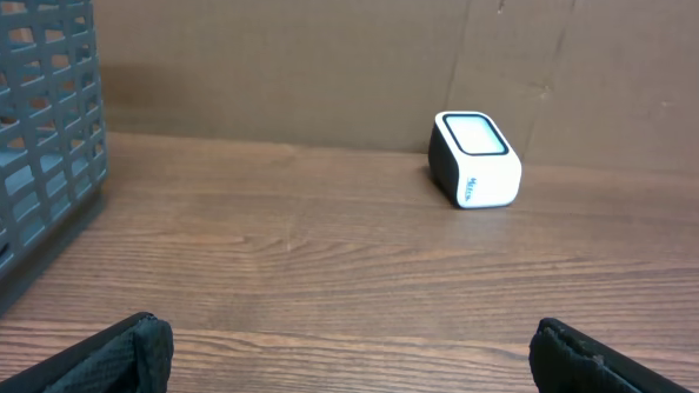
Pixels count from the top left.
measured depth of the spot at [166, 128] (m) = 0.617
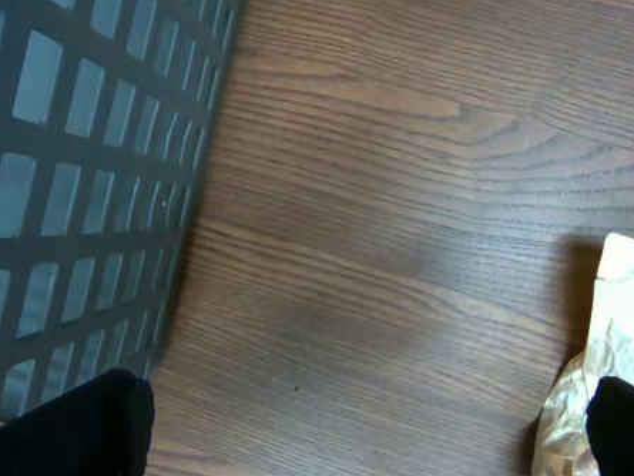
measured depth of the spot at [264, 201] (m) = 0.325
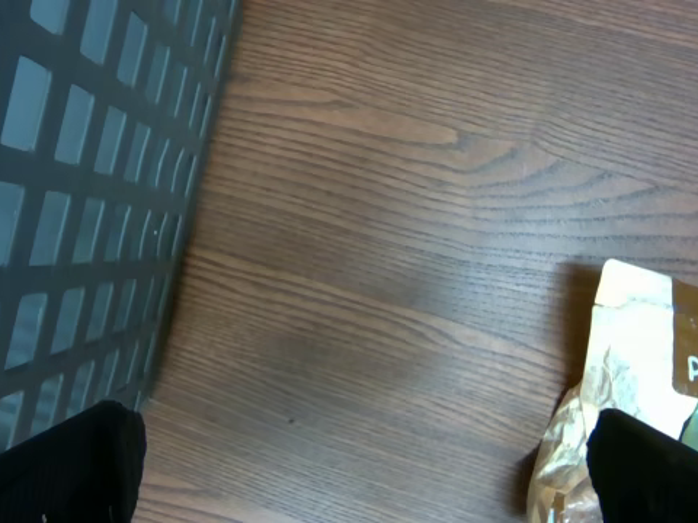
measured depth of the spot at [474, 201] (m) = 0.308
